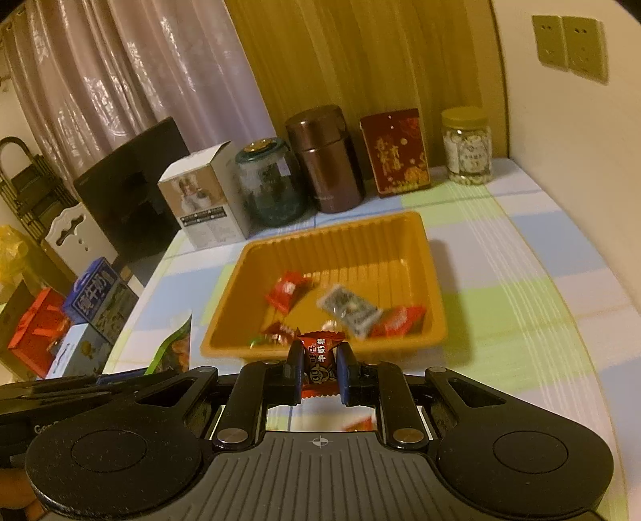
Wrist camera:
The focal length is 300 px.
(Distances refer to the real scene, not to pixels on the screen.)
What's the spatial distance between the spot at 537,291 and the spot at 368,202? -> 35.8 centimetres
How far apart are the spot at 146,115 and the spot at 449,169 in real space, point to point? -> 149.6 centimetres
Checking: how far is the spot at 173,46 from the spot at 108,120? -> 58.5 centimetres
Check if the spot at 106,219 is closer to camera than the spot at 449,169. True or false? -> False
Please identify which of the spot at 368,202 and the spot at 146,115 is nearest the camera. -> The spot at 368,202
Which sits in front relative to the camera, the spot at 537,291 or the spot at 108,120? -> The spot at 537,291
